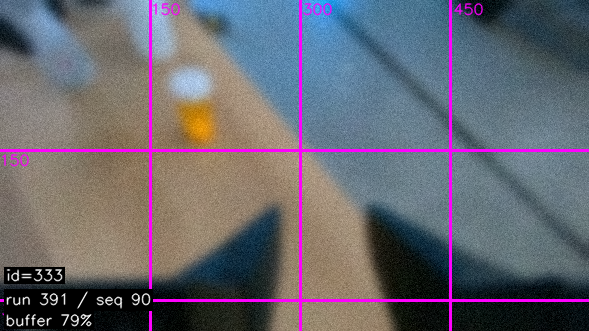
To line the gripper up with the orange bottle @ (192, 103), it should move 3 inches left and 1 inch up.
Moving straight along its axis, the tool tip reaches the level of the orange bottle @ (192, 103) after 4 inches.
